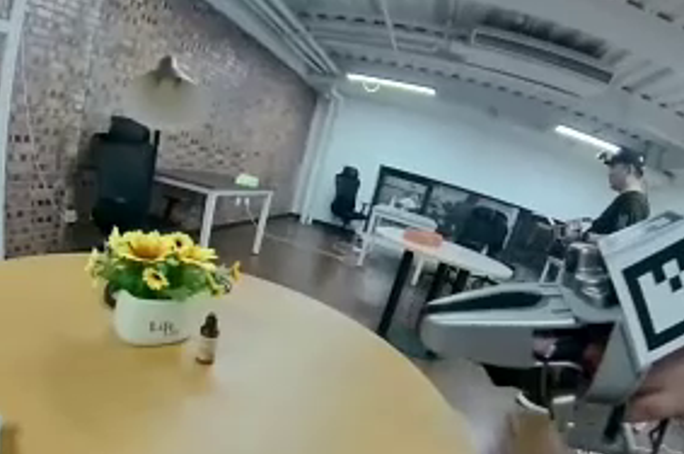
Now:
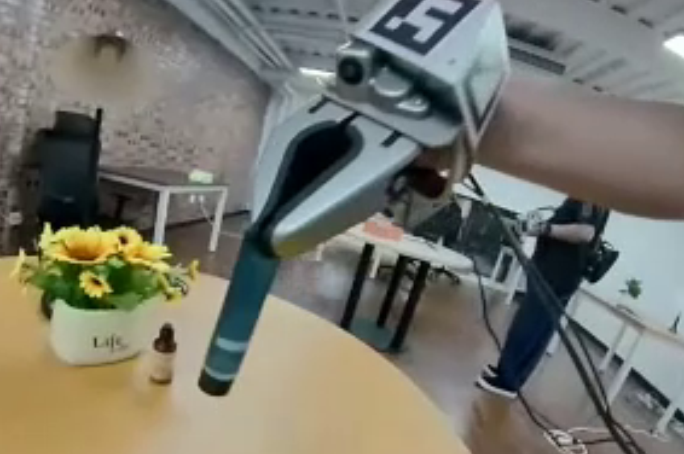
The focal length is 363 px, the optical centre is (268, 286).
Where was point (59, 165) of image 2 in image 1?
[113, 167]
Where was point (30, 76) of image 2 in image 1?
[86, 82]
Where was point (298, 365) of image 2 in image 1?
[326, 362]
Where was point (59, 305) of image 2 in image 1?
[122, 295]
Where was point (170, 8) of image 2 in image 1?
[220, 17]
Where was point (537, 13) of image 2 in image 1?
[582, 20]
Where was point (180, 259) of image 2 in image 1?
[224, 260]
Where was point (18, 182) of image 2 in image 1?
[74, 182]
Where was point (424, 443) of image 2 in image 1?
[430, 432]
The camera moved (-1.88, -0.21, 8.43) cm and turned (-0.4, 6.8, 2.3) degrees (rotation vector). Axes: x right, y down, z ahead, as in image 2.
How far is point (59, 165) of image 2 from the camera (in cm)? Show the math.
In image 1: (113, 167)
Lens distortion: too large to triangulate
Depth by eye ~ 210.6 cm
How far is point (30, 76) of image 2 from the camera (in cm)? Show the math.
In image 1: (86, 82)
Lens distortion: too large to triangulate
Depth by eye ~ 198.3 cm
